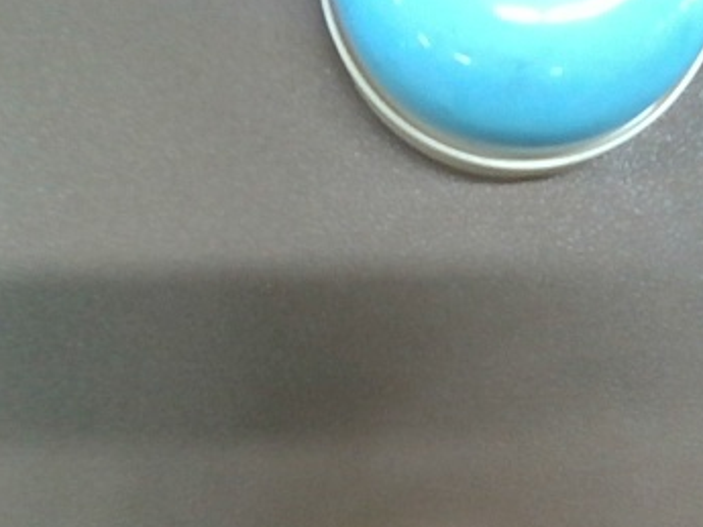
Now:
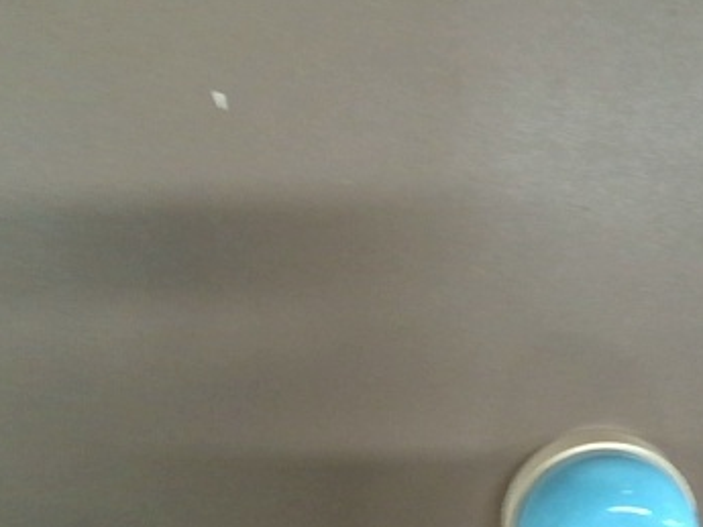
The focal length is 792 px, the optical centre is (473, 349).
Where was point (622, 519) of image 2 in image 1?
out of view
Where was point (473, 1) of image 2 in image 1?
out of view
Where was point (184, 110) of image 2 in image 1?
out of view
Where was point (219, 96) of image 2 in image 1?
out of view
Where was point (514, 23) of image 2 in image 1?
out of view
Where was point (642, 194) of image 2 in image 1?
out of view
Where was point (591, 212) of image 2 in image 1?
out of view
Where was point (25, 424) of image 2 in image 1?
out of view
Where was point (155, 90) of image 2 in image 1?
out of view
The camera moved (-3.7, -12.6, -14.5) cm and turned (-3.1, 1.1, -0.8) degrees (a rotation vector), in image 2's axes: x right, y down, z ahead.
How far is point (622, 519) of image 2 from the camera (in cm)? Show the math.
Match in image 1: out of view, so can't triangulate
Depth by eye ≈ 23.4 cm
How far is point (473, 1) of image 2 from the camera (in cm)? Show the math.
Match in image 1: out of view, so can't triangulate
Depth by eye ≈ 23.5 cm
